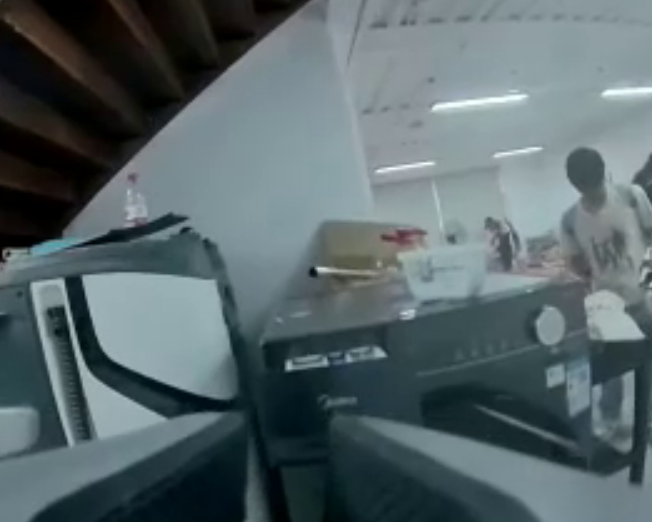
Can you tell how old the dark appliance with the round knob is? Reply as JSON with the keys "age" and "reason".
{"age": null, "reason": "I can't tell the appliance's age from a photo."}
between pixel (x=13, y=178) and the machine near (x=470, y=345) which is further from camera
Answer in a sentence.
Comparing pixel (x=13, y=178) with the machine near (x=470, y=345), the object at greater depth is pixel (x=13, y=178).
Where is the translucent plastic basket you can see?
It is on top of the dark appliance, next to a brown box.
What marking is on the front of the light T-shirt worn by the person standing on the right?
Dark lettering or graphic print
